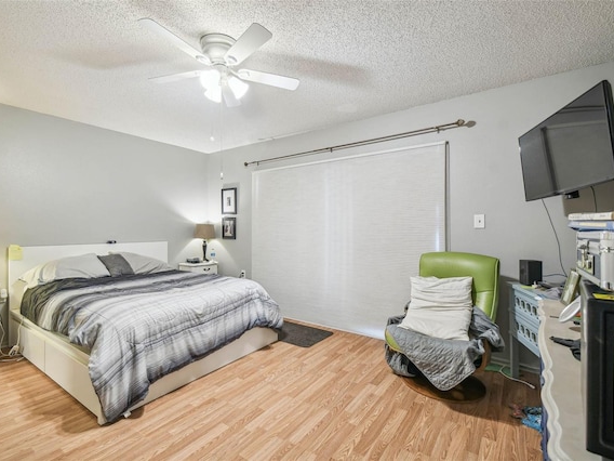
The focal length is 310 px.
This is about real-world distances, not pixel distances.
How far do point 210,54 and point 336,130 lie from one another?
2.01 meters

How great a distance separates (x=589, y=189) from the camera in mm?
2432

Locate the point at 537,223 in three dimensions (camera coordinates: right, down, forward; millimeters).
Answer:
(1933, -59, 2650)

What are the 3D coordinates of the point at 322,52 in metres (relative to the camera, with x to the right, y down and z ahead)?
(0.11, -1.26, 2.18)

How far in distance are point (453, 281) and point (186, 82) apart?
2825 mm

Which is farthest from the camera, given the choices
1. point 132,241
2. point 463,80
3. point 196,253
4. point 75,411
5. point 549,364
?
point 196,253

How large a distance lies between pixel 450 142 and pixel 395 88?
78cm

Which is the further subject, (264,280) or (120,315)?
(264,280)

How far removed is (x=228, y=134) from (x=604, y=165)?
368 cm

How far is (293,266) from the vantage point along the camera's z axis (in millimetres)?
4113

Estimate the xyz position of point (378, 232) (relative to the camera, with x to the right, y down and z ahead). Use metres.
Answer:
(0.78, 0.02, 3.41)

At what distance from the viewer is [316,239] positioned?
154 inches

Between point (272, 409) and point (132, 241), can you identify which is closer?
point (272, 409)

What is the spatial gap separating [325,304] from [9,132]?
3.89 m

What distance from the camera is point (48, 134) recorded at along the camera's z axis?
3.29 metres

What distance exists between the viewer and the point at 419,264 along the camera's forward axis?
294cm

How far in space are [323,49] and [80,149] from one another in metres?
3.16

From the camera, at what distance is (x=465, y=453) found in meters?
1.71

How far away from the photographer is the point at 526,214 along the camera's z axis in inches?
106

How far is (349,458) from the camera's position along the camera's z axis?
1.67 m

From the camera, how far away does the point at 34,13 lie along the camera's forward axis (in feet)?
5.69

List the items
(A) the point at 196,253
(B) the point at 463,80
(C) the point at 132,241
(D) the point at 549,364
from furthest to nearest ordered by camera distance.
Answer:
(A) the point at 196,253 → (C) the point at 132,241 → (B) the point at 463,80 → (D) the point at 549,364

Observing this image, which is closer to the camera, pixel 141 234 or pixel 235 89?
pixel 235 89
